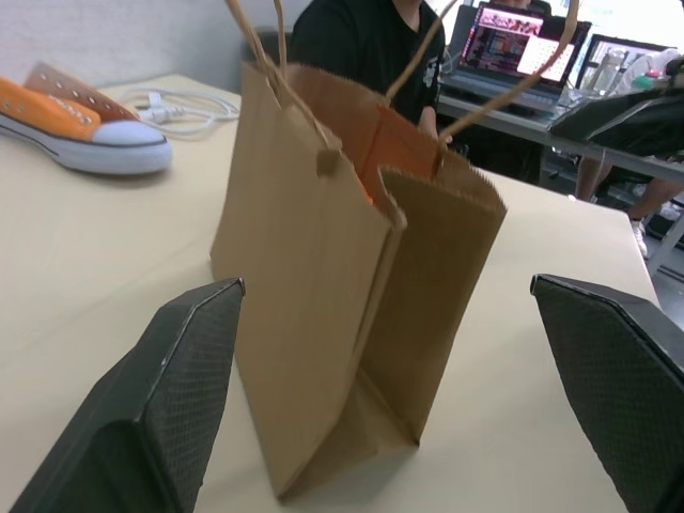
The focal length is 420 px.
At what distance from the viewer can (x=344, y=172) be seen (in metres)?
0.151

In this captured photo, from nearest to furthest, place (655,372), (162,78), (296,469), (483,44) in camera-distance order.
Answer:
(655,372) < (296,469) < (162,78) < (483,44)

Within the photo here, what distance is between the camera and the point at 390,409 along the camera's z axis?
0.244 metres

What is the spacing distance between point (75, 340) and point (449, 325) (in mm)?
222

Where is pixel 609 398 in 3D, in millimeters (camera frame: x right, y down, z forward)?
(47, 24, 73)

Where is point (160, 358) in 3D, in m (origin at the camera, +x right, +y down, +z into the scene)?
(-0.027, 0.015, 0.063)

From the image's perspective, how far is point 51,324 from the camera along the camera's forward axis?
26.1 centimetres

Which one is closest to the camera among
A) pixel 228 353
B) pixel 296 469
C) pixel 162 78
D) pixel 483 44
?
pixel 228 353

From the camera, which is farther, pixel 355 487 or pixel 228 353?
pixel 355 487

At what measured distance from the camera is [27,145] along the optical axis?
430mm

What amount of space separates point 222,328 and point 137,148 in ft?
1.337

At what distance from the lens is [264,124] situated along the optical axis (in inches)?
9.07

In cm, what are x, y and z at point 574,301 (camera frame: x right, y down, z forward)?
(4.6, 0.9, 8.3)

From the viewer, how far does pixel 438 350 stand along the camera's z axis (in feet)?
0.689

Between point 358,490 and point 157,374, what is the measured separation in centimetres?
17.9

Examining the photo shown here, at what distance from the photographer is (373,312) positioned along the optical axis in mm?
141

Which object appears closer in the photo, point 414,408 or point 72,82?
point 414,408

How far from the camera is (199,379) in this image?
7.3 centimetres

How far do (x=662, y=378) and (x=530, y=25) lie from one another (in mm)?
1318

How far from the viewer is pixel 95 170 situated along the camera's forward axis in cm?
41.2

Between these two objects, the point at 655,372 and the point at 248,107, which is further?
the point at 248,107

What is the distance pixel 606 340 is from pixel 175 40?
0.895m

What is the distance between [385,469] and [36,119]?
1.623ft
